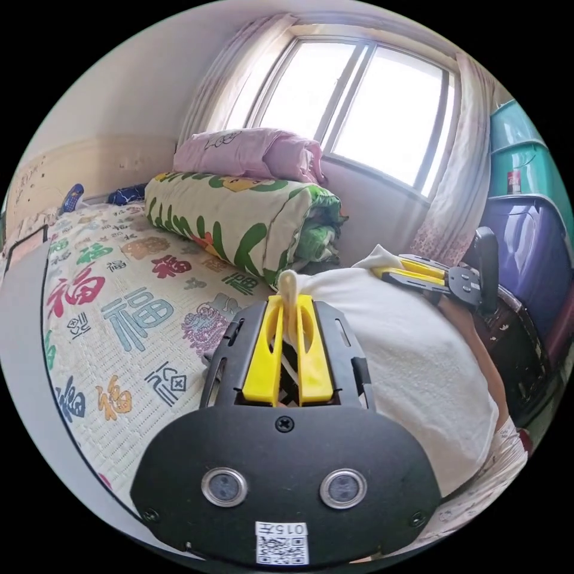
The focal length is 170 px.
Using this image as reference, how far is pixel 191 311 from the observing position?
1.301 feet

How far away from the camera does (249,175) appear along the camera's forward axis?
554 millimetres

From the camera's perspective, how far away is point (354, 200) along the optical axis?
0.917m

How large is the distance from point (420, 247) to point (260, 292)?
86.8 cm

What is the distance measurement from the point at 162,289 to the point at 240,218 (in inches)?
12.48

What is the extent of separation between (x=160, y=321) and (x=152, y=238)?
1.816ft

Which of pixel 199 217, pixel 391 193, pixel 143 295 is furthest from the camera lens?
pixel 391 193

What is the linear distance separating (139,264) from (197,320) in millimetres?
356

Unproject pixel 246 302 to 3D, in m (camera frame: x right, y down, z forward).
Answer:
(-0.132, 0.027, 0.504)

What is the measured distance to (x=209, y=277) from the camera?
21.13 inches

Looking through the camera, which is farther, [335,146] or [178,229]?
[335,146]

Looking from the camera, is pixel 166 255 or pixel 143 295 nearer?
pixel 143 295

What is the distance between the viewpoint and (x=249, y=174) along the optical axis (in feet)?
1.807

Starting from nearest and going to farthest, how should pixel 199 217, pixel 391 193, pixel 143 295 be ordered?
pixel 143 295 < pixel 199 217 < pixel 391 193

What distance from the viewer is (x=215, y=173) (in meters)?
0.607

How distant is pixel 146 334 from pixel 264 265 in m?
0.361

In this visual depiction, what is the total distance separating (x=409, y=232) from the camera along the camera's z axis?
2.745 feet

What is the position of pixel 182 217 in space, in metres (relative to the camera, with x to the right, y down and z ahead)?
(-0.434, -0.305, 0.559)

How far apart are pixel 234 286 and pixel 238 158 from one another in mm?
511

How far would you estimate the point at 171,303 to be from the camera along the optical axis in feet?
1.272

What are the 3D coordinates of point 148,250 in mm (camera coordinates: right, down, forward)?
(-583, -175, 534)

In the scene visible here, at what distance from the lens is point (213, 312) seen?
16.66 inches

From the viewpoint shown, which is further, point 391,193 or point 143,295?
point 391,193
